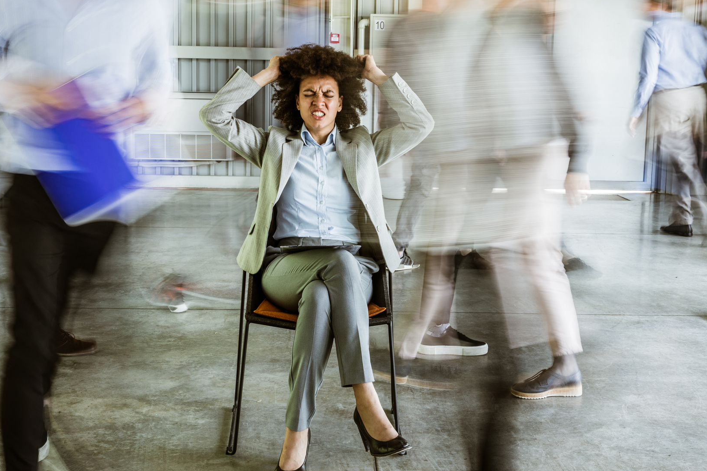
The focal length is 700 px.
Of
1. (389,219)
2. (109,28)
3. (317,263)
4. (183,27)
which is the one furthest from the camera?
(183,27)

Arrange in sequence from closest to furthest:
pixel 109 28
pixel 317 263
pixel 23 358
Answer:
pixel 109 28
pixel 23 358
pixel 317 263

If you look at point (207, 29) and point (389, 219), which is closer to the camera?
point (389, 219)

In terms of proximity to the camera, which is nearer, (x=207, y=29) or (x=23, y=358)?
(x=23, y=358)

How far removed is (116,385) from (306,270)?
100 cm

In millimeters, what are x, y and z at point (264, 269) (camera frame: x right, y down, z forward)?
(-258, 97, 2026)

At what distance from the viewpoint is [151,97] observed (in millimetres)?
1286

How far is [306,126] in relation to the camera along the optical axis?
2.01 m

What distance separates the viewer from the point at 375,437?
1896 millimetres

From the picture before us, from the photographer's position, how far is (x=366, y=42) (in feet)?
24.8

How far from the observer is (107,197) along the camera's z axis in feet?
3.65

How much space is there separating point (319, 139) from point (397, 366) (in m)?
0.94

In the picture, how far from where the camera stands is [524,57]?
0.58 metres

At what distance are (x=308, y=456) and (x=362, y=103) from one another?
1057 mm

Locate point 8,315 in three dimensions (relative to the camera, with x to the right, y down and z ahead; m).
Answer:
(-0.72, 0.16, 1.46)

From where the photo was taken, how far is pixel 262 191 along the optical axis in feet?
6.35

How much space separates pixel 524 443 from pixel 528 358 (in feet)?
0.89

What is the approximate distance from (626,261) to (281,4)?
317 cm

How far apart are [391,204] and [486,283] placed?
1.35 metres

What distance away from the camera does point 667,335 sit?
10.0ft

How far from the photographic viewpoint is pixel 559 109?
1.93ft

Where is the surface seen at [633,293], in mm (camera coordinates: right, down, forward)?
(1492, 307, 3739)

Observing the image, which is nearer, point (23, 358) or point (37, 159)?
point (37, 159)
